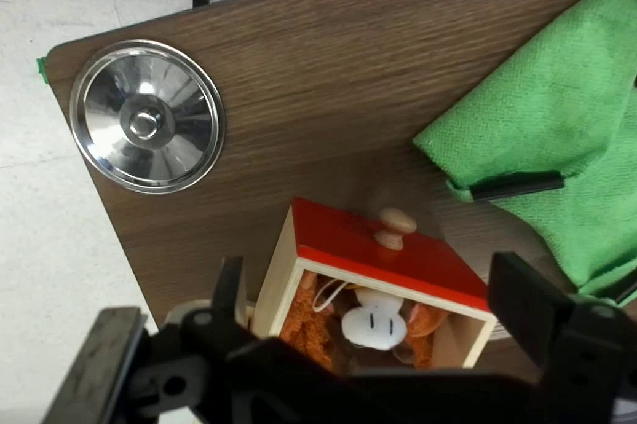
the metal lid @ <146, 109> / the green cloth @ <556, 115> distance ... 25 cm.
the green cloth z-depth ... 26 cm.
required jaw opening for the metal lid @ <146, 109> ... 10 cm.
